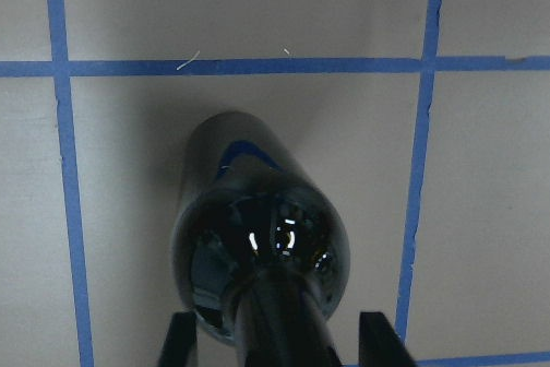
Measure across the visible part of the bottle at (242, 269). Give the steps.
True size ~ 6.7 cm
Edges: (176, 277), (348, 259)
Apparent size = sqrt((348 - 176)**2 + (277 - 259)**2) = 173 px
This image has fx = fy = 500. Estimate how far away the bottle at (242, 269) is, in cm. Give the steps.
Distance = focal length * true size / apparent size = 500 * 6.7 / 173 = 19.4 cm
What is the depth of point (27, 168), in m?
0.334
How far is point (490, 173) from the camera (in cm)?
36.4
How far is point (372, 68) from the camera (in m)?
0.336
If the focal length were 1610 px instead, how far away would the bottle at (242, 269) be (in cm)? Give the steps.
Distance = focal length * true size / apparent size = 1610 * 6.7 / 173 = 62.4 cm
